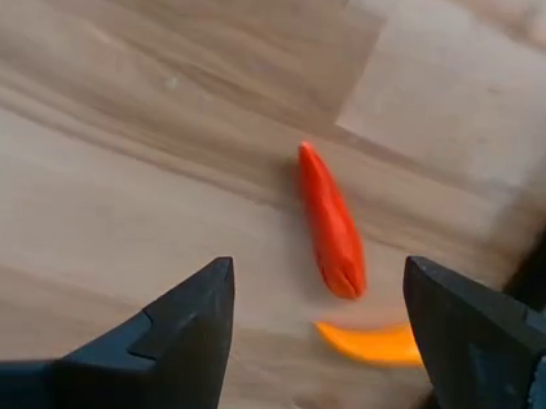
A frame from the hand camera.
In the left-right direction, the orange pepper at [370, 344] is displaced from the claw by 0.021 m right.
Along where the gripper points, the separation between its tips and the orange pepper at [370, 344] is 0.039 m.
In this image, the depth of the red pepper at [329, 238] is roughly 0.144 m.
For pointing at the orange pepper at [370, 344], the required shift in the wrist image is down.
